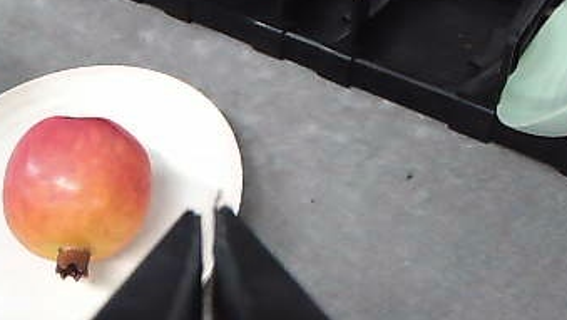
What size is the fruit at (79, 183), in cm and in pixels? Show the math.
Actual size: about 7.8 cm
Edge pixels: (27, 247), (124, 130)
Size in the image = sqrt((124 - 27)^2 + (247 - 130)^2) = 152 px
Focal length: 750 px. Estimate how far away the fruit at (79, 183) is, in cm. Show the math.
Distance from the camera = focal length * actual size / size in the image = 750 * 7.8 / 152 = 38.5 cm
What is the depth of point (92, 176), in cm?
38.6
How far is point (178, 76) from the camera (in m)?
0.51
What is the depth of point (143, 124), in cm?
47.3
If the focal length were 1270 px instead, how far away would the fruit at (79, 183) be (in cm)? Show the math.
Distance from the camera = focal length * actual size / size in the image = 1270 * 7.8 / 152 = 65.2 cm
